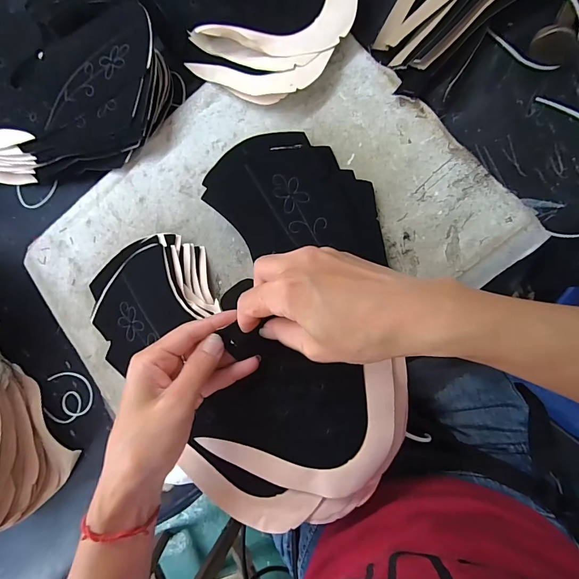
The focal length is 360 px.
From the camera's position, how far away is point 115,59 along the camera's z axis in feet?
1.121

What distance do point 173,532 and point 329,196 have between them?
3.942 feet

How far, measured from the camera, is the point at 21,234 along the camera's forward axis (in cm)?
42.8

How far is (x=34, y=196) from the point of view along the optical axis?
42.8 centimetres

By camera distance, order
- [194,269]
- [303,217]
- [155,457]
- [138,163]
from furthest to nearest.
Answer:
[138,163], [194,269], [303,217], [155,457]

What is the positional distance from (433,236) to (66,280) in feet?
1.190

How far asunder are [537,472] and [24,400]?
1.746 feet

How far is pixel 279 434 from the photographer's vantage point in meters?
0.293

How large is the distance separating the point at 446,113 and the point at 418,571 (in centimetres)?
35.8

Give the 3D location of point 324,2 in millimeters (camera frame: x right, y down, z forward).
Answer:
(31, -252, 313)

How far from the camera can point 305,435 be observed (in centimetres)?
28.9

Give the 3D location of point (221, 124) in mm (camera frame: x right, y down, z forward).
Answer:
(-67, -162, 352)

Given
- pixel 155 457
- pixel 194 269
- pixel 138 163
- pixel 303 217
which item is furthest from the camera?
pixel 138 163

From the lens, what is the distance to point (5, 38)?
0.377 meters

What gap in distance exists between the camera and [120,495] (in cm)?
22.6

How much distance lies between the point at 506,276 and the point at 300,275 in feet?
0.863

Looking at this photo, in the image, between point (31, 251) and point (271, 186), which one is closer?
point (271, 186)

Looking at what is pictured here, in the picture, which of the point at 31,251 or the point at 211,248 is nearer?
the point at 211,248

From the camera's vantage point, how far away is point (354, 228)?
0.944 feet

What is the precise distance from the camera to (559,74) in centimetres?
31.1

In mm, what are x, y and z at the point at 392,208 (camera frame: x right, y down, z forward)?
(89, -70, 309)

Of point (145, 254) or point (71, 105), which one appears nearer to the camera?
point (145, 254)
